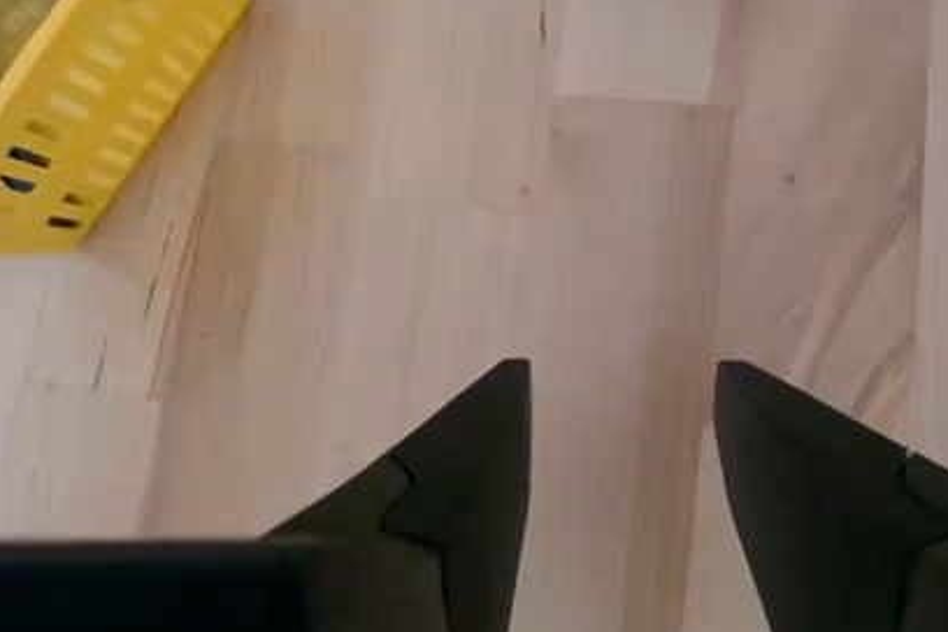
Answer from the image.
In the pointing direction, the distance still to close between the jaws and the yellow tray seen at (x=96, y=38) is 7.5 centimetres.
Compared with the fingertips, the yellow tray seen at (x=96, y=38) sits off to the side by 11.2 centimetres to the left.
